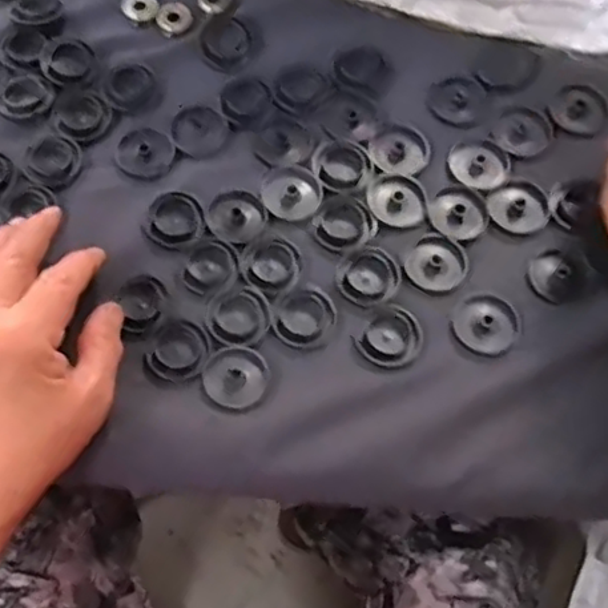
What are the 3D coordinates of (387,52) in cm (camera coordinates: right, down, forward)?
(5.0, -15.2, 50.2)

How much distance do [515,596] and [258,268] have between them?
23.7cm

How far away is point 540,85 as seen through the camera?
1.622ft

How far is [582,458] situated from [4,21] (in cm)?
42.0

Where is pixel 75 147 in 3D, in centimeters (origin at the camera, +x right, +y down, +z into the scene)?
(-13.3, -9.1, 45.8)

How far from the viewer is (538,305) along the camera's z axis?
1.422 feet

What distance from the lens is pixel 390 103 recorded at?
483 millimetres

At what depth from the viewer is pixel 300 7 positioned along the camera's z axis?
0.508m

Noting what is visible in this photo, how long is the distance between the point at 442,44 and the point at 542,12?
0.062 metres

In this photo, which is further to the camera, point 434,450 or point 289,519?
point 289,519

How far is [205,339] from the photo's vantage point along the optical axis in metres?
0.414

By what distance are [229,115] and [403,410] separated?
0.667ft

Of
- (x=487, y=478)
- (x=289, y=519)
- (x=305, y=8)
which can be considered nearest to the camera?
(x=487, y=478)

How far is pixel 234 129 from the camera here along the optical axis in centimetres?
47.1

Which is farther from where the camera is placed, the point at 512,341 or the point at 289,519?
the point at 289,519

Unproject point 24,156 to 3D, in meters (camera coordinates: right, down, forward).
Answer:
(-0.161, -0.085, 0.453)

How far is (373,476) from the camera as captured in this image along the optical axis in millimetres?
399

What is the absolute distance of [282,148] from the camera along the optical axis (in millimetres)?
467

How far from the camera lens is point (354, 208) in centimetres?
45.1

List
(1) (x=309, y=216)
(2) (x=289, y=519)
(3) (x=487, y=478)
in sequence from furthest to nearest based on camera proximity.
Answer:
(2) (x=289, y=519) > (1) (x=309, y=216) > (3) (x=487, y=478)

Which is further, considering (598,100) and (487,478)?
(598,100)

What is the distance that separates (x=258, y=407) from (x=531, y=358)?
14.4 centimetres

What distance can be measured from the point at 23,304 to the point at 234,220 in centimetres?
13.3
